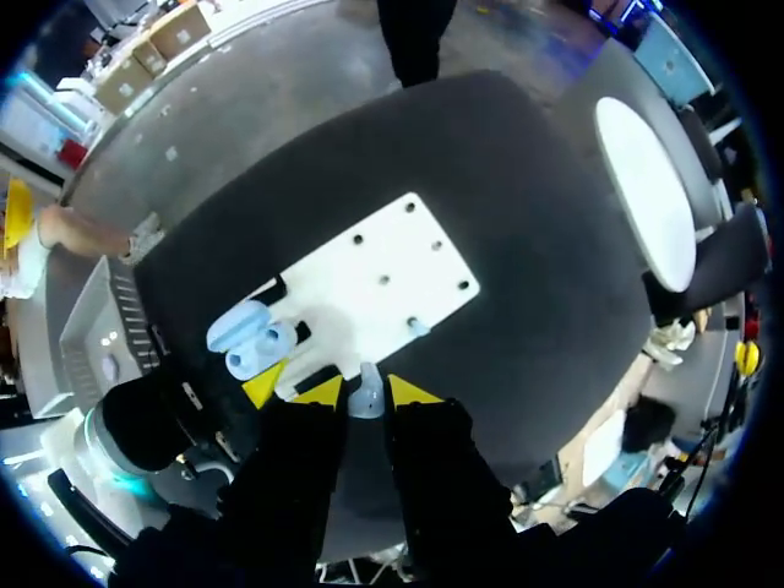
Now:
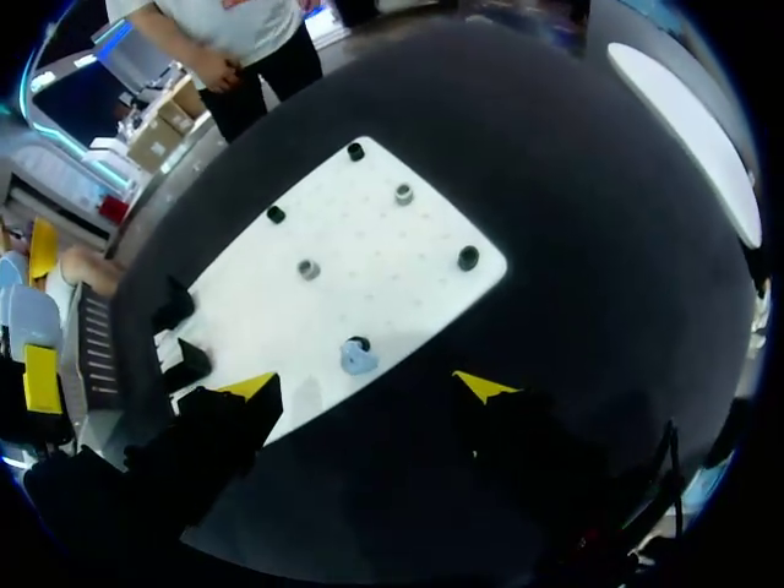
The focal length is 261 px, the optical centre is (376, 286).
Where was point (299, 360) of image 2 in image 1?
[379, 326]
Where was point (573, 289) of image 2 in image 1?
[507, 303]
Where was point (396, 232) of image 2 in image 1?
[431, 265]
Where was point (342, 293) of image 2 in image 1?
[403, 294]
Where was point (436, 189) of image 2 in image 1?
[452, 242]
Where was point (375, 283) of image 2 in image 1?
[420, 291]
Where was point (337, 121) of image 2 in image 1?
[390, 169]
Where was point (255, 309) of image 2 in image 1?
[347, 298]
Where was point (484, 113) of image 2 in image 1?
[485, 189]
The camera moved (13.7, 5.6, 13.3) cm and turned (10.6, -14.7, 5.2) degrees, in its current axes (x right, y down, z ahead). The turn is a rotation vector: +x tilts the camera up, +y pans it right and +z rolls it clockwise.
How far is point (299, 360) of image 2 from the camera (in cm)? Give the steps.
Match in image 1: (379, 326)
Lens distortion: small
Corrected for the turn = (379, 326) rotated by (-10.6, 14.7, -5.2) degrees = (456, 377)
Shift in x = 456 − 299 = 157 px
Pixels from centre = 456 − 376 = 80 px
Depth = (focal length × move right − pixels from centre × move ahead) ÷ shift = (261 × 13.7 − 80 × 13.3) ÷ 157 = (3575.7 − 1064) ÷ 157 = 2511.7 ÷ 157 = 16.0 cm
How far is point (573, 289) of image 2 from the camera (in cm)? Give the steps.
Match in image 1: (507, 303)
Lens distortion: too large to triangulate
Depth by eye ≈ 12.8 cm
